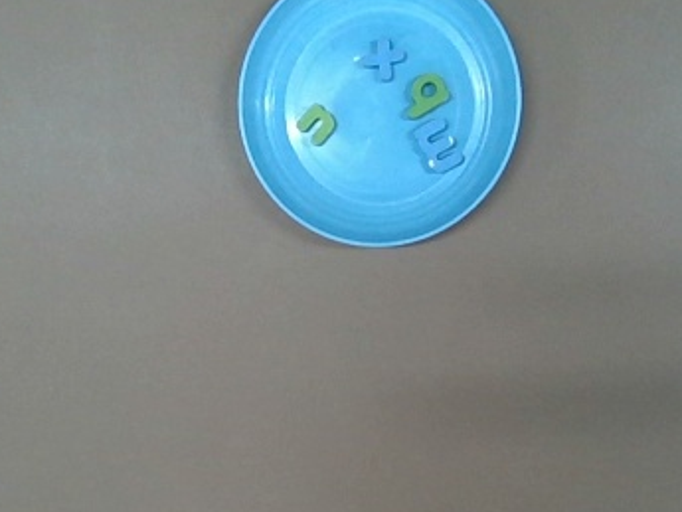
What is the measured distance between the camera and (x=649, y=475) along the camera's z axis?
59.3 centimetres

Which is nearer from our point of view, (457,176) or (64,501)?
(457,176)

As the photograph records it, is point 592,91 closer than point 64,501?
Yes

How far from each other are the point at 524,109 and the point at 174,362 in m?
0.33

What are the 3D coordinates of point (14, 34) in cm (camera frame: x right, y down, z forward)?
(-24.4, -16.5, 58.5)

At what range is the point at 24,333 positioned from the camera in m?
0.60

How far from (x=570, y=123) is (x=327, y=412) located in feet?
0.93

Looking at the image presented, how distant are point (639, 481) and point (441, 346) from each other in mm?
191

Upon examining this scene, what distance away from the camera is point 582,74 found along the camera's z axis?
57.2cm

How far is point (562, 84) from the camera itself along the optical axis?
57.2cm

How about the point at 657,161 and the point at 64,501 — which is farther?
the point at 64,501

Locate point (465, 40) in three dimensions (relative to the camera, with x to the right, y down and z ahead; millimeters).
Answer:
(88, -152, 563)

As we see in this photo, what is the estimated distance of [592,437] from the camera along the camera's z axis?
59.2 cm

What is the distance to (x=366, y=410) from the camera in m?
0.60

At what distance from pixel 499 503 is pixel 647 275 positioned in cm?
21.0

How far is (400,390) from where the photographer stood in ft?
1.95

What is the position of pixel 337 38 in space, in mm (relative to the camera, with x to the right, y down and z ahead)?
(-3, -155, 570)

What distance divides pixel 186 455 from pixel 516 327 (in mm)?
281

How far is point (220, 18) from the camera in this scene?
1.898 ft

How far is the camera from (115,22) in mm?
582

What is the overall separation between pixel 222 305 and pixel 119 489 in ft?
0.58
